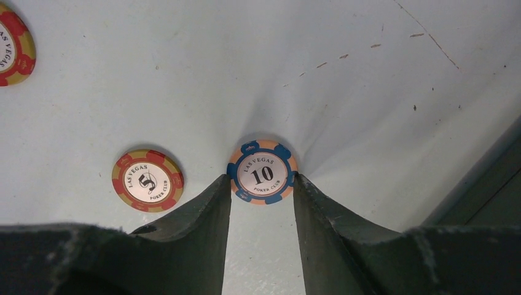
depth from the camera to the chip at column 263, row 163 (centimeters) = 14.5
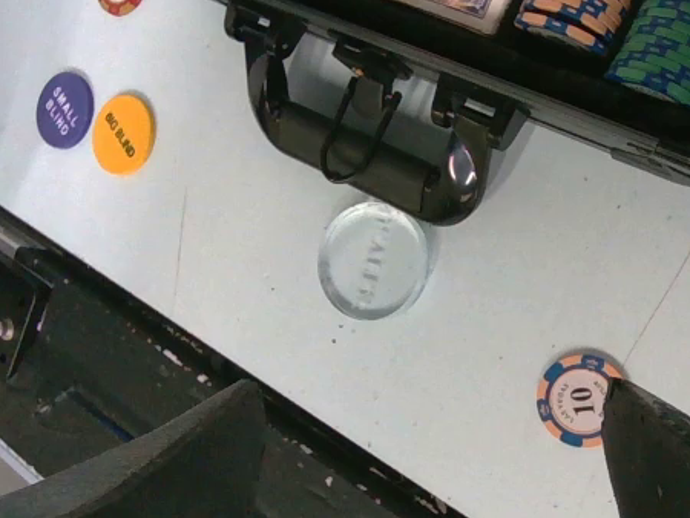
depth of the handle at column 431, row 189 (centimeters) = 29.0
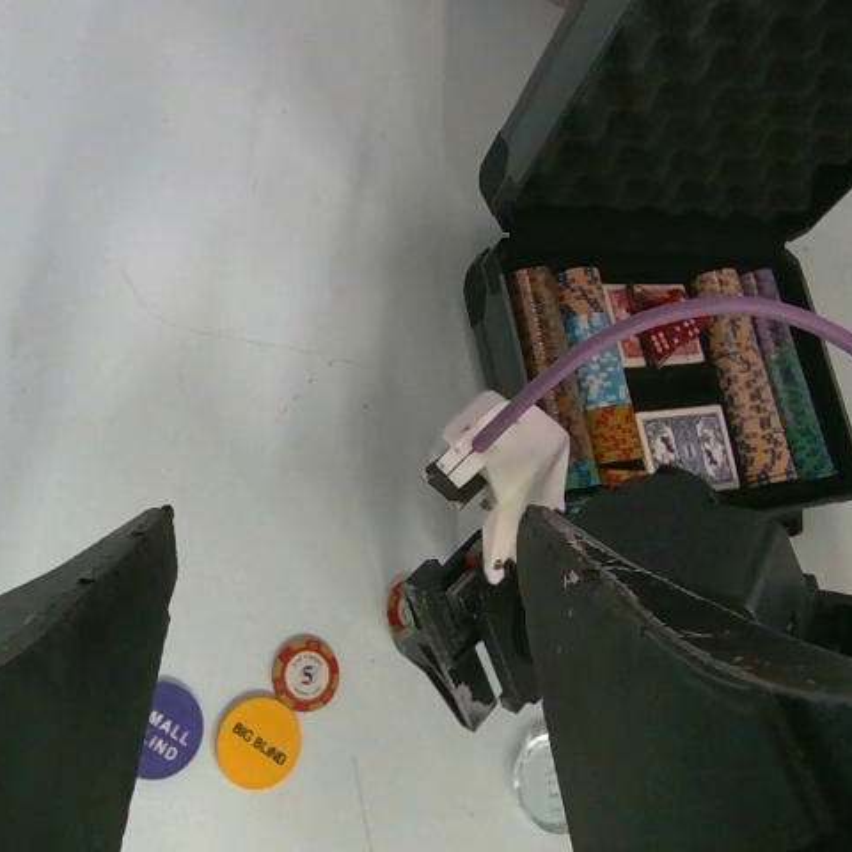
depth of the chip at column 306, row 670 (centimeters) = 43.5
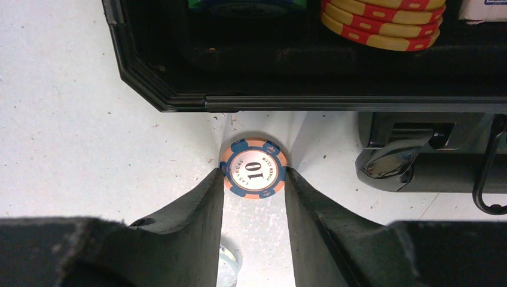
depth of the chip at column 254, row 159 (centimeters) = 14.5
